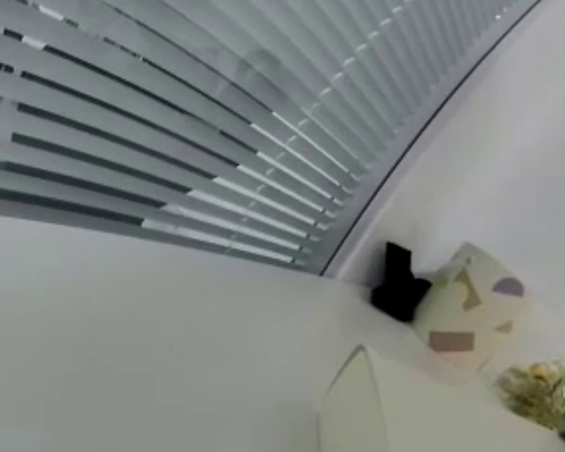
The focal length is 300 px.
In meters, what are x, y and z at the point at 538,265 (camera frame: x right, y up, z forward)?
(0.519, -0.046, 0.472)

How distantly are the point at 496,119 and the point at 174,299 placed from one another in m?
0.614

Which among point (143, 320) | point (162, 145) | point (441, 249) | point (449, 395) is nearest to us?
point (449, 395)

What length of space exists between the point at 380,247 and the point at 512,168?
0.389m

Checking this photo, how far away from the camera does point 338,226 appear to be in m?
0.483

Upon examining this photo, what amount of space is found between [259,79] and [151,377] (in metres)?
0.290

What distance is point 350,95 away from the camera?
15.45 inches

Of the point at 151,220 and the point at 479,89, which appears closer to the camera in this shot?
the point at 151,220

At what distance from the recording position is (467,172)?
1.813 feet

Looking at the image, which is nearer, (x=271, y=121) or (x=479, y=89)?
(x=271, y=121)

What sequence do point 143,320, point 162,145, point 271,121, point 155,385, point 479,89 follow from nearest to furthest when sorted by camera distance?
point 155,385, point 143,320, point 162,145, point 271,121, point 479,89

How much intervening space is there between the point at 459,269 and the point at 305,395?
0.371 m

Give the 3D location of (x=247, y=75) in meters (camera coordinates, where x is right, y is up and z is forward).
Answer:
(-0.041, 0.150, 0.324)

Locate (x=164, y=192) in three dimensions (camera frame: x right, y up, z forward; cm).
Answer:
(-12.0, 3.7, 33.6)

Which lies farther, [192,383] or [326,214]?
[326,214]

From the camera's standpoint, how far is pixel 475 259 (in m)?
0.412

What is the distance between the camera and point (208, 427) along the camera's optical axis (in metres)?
0.136

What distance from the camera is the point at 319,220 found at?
1.553ft

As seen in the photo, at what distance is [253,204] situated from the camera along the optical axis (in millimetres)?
404

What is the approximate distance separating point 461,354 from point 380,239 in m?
0.245

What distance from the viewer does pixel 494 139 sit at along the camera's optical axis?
537mm

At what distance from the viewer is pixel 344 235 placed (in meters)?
0.479

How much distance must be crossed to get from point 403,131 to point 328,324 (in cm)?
32.2
